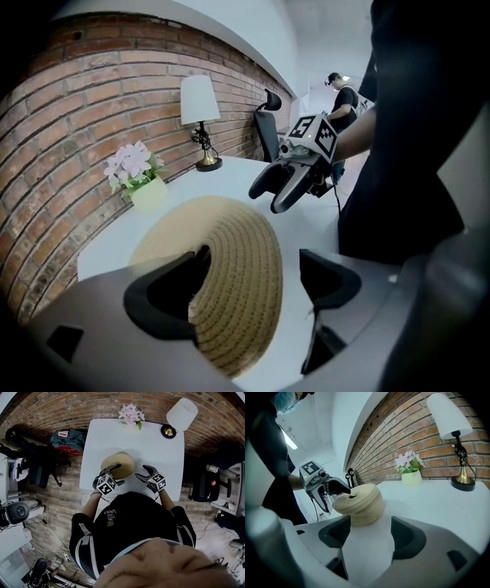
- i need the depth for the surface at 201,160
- 51.6 cm
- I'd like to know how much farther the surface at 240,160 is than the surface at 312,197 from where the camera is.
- 25.4 cm
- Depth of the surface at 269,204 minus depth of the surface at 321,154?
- 15.1 cm
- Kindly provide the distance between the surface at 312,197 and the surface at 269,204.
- 14.4 cm
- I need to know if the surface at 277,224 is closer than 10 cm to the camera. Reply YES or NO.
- NO
